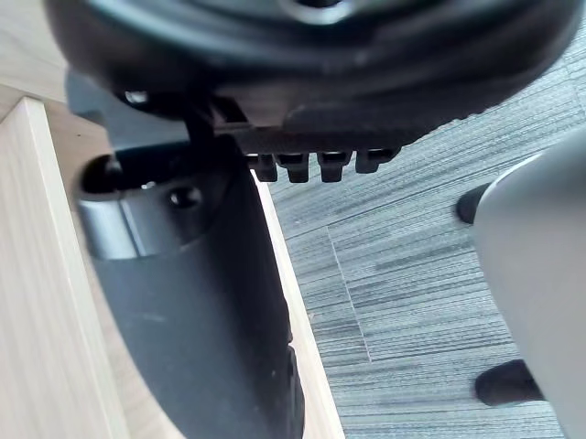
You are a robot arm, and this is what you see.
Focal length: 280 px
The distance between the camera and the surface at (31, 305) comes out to 280 mm.
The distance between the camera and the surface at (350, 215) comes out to 607 mm.
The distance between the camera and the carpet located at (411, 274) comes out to 558 mm.
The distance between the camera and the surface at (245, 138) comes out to 66 mm.
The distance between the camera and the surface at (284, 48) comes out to 42 mm.
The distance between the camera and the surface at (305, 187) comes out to 649 mm.
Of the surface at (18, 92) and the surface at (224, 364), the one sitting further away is the surface at (18, 92).
